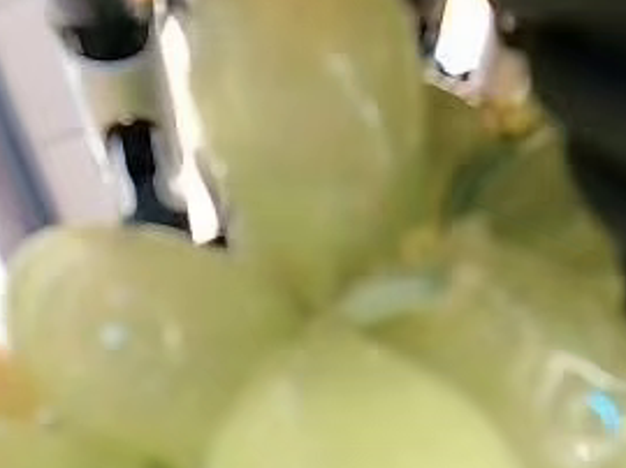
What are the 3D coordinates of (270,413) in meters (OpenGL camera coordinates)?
(-0.004, -0.015, -0.059)

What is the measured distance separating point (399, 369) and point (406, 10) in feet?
0.116

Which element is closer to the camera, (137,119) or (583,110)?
(583,110)

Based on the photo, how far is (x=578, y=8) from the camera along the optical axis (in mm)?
63

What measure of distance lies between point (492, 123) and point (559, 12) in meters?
0.018

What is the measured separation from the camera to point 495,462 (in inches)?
2.49

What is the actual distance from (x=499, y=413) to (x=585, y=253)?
2.0 centimetres

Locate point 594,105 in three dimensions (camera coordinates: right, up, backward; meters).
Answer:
(0.025, 0.011, -0.066)

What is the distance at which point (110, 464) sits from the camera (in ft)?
0.210

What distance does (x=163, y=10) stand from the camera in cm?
10.3

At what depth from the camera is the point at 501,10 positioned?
68mm

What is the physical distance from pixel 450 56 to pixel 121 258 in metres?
0.123

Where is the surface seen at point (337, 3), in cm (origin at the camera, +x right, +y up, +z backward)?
(0.2, 2.1, -7.3)

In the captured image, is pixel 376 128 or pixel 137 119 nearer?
pixel 376 128

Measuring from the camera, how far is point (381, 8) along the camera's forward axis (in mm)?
74

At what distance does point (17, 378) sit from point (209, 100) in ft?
0.112

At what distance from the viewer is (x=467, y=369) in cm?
6.7

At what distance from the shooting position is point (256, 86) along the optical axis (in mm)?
72

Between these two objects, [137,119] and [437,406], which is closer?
[437,406]

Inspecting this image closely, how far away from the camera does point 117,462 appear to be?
0.211 ft
